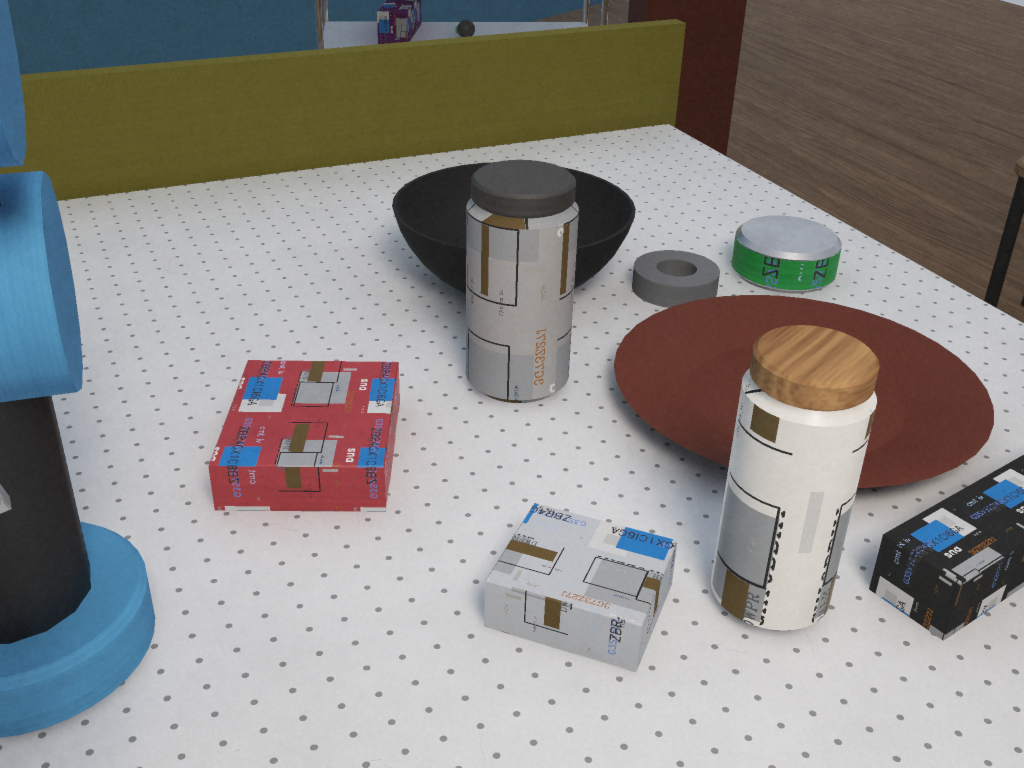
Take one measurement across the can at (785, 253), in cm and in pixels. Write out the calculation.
Real span ≈ 8.2 cm
Endpoints: (734, 247), (838, 261)
Apparent span = √((838 − 734)² + (261 − 247)²) = 105 px
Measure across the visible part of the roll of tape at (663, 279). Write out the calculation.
Real span ≈ 6.6 cm
Endpoints: (633, 279), (718, 279)
Apparent span = 718 − 633 = 85 px
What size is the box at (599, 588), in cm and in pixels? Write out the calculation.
Real span ≈ 8.2 cm
Endpoints: (499, 558), (661, 607)
Apparent span = √((661 − 499)² + (607 − 558)²) = 169 px
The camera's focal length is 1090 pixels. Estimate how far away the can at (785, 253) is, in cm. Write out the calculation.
Depth = focal length × real span ÷ apparent span = 1090 × 8.2 ÷ 105 = 85.1 cm
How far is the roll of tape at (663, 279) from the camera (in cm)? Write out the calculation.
Depth = focal length × real span ÷ apparent span = 1090 × 6.6 ÷ 85 = 84.6 cm
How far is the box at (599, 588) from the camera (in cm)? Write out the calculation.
Depth = focal length × real span ÷ apparent span = 1090 × 8.2 ÷ 169 = 52.9 cm
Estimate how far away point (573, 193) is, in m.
0.665
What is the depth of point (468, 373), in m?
0.729
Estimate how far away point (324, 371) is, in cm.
68.7
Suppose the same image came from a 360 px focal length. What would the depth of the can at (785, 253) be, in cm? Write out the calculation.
Depth = focal length × real span ÷ apparent span = 360 × 8.2 ÷ 105 = 28.1 cm
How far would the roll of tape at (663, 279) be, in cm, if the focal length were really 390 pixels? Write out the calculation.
Depth = focal length × real span ÷ apparent span = 390 × 6.6 ÷ 85 = 30.3 cm
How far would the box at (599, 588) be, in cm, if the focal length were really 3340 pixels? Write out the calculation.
Depth = focal length × real span ÷ apparent span = 3340 × 8.2 ÷ 169 = 162.1 cm
